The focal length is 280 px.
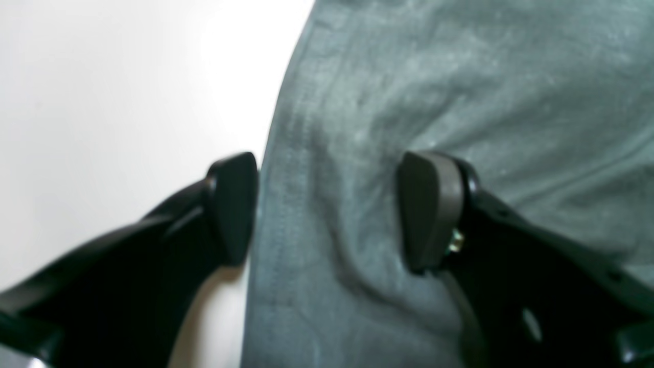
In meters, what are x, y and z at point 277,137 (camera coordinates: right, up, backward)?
(-0.021, 0.019, -0.107)

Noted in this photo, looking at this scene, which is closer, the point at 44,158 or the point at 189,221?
the point at 189,221

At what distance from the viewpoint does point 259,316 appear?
0.330ft

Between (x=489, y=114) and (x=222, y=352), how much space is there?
0.143 meters

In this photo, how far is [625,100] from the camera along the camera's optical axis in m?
0.106

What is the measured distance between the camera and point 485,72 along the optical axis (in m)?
0.111

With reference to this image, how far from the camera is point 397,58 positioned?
11.2cm

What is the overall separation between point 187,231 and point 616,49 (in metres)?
0.171

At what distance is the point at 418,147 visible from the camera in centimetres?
10.9

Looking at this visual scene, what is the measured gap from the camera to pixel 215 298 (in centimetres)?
10.9

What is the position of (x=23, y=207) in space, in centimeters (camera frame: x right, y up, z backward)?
(-13.9, -0.9, -12.2)

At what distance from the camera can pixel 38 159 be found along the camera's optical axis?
127 mm

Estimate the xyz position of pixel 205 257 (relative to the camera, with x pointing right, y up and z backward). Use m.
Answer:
(-0.038, -0.021, -0.083)

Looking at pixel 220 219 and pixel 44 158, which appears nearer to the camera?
pixel 220 219

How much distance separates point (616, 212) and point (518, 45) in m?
0.075

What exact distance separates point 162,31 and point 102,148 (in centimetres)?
6.3

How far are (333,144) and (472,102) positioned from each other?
5.8 centimetres

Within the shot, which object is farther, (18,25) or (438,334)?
(18,25)

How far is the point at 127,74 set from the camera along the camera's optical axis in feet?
0.434

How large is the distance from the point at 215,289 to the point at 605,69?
17.7 cm

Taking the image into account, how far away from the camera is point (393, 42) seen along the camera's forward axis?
11.3 cm
